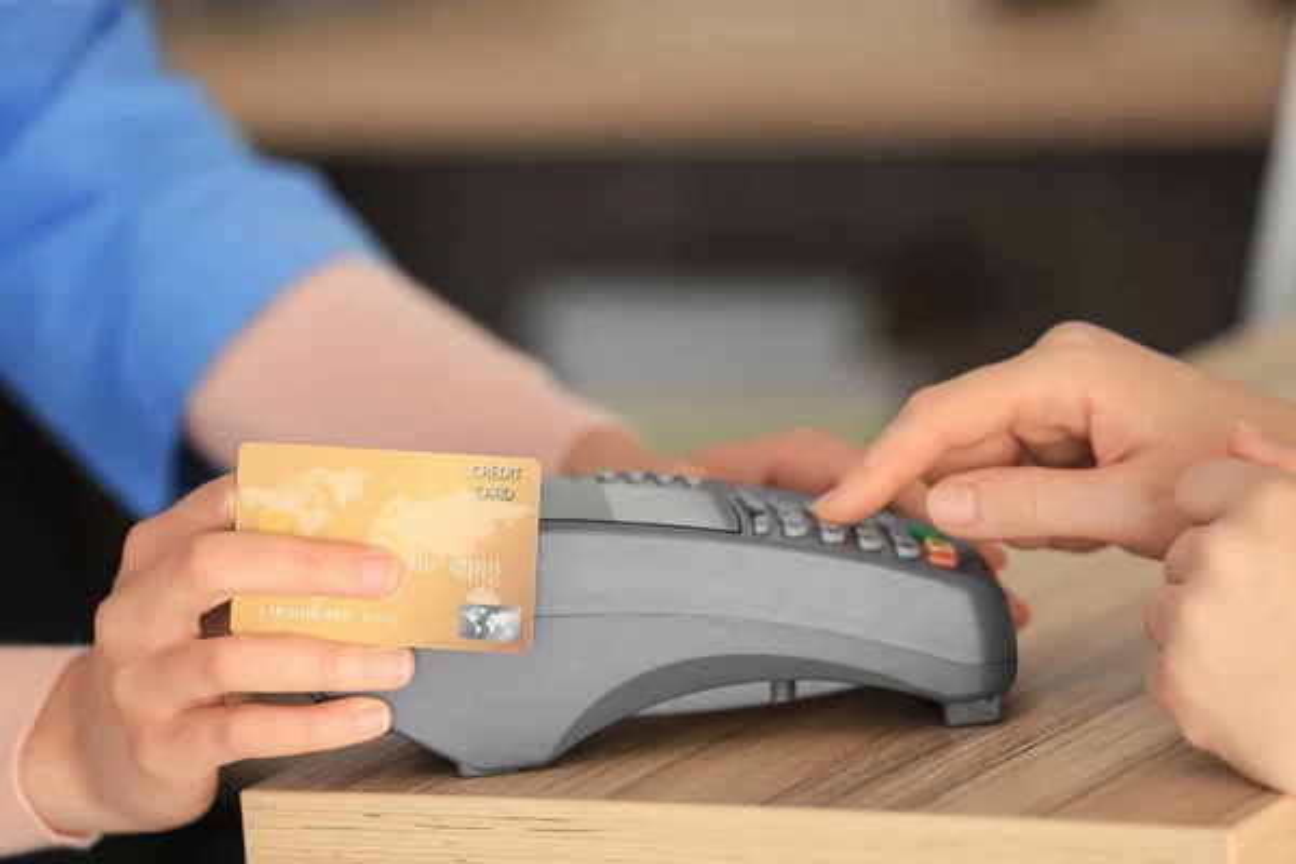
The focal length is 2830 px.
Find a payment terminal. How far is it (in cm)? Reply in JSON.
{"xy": [711, 621], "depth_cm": 83.5}
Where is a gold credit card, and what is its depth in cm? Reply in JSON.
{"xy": [411, 521], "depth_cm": 80.8}
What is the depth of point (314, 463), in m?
0.808
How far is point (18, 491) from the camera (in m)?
1.240
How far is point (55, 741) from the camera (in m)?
0.898
